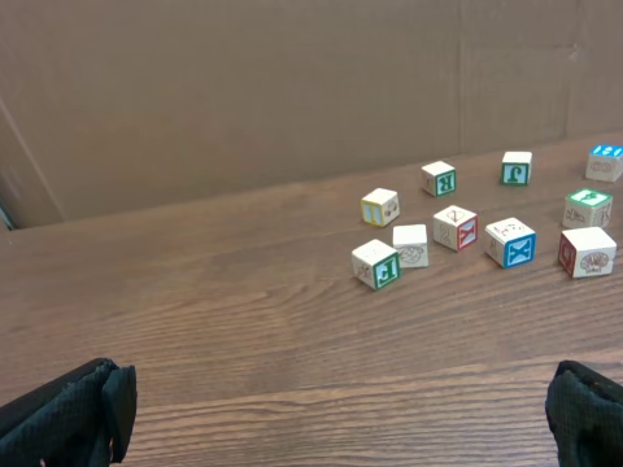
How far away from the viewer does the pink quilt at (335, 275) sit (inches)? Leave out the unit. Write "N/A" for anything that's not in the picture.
N/A
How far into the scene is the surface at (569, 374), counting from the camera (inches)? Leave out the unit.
3.3
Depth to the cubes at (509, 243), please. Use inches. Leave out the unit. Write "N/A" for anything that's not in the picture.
14.1
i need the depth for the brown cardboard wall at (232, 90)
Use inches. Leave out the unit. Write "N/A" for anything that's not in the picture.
23.2
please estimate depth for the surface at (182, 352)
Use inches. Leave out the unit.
14.2
